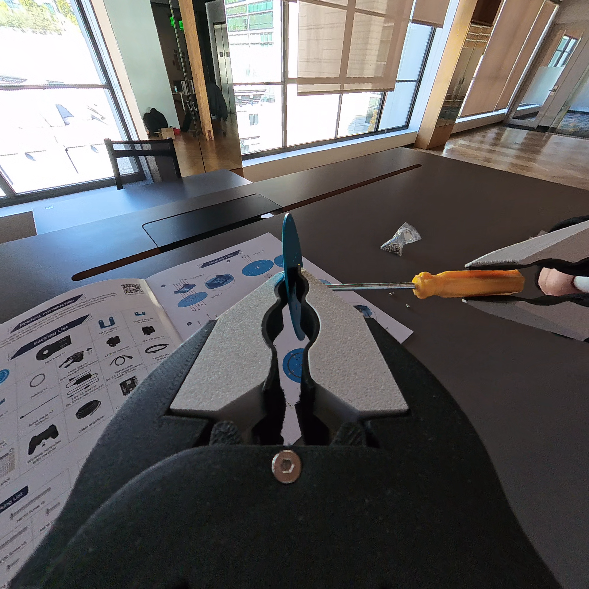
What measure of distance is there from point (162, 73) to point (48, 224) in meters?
1.757

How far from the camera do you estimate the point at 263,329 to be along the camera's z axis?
0.091 meters

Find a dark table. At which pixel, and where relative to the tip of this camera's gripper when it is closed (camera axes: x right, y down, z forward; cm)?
[478,382], offset (18.2, 10.2, 9.2)

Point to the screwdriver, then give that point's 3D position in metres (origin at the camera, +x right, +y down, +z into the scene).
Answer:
[468, 283], at (0.111, -0.007, 0.158)

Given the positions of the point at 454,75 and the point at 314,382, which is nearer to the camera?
the point at 314,382

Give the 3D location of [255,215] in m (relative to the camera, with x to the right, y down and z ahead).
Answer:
(-0.078, -0.159, 0.495)

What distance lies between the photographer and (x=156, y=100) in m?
2.178

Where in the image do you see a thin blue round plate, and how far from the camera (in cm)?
[291,255], 13.1 cm

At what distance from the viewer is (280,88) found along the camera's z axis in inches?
137.44

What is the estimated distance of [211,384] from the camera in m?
0.071

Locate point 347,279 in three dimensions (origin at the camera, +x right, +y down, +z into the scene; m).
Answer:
(0.076, -0.021, 0.355)

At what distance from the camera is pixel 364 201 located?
0.558m

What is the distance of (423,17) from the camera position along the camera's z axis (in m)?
4.132

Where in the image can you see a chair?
(140, 159)

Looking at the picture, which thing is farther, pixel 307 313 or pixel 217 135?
pixel 217 135

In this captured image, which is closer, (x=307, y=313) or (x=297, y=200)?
(x=307, y=313)

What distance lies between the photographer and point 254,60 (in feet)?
10.149

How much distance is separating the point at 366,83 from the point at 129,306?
5.468 meters

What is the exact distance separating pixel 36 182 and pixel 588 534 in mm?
3833

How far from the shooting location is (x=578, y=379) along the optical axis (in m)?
0.248

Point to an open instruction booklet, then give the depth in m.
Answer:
[95, 334], 0.251 m

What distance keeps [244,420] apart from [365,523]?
3.8 cm
